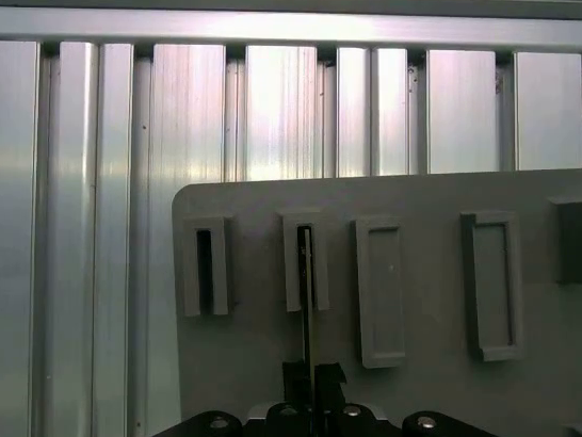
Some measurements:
**Question:** How far away from the viewer does the ram seen at (x=305, y=308) sit?
[1] 0.159 m
[2] 0.112 m
[3] 0.079 m
**Answer:** 1

**Question:** How far off is the surface at (x=362, y=58) from whoever took this picture?
[1] 0.115 m
[2] 0.299 m
[3] 0.185 m
[4] 0.483 m
**Answer:** 3

**Question:** How far is the surface at (x=78, y=256) from me, looking through this camera?
[1] 0.178 m
[2] 0.375 m
**Answer:** 1

**Question:** how far away is the surface at (x=470, y=34) from the camera in this shot
[1] 0.187 m
[2] 0.294 m
[3] 0.075 m
[4] 0.119 m
**Answer:** 1

**Question:** Estimate the real-world distance between the surface at (x=357, y=115) and the ram seen at (x=305, y=308).
[1] 0.129 m
[2] 0.057 m
[3] 0.086 m
**Answer:** 3

